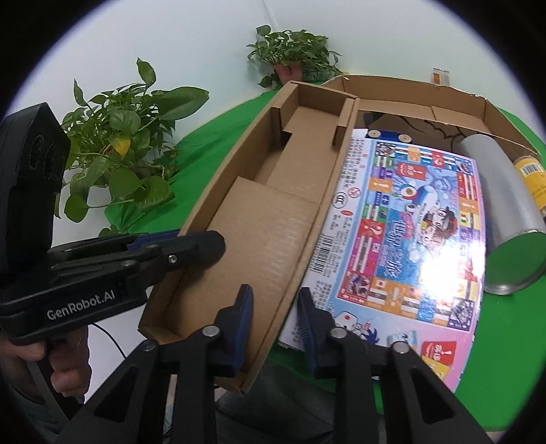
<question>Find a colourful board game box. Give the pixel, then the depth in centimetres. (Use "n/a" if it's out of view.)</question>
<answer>410,225, 12.3 centimetres</answer>
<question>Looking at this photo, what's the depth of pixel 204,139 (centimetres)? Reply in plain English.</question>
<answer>52.6 centimetres, roughly.</answer>
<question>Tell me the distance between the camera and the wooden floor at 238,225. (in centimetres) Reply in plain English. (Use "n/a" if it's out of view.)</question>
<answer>n/a</answer>
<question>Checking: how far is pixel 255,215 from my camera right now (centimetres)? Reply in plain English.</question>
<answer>Roughly 14.6 centimetres from the viewpoint.</answer>
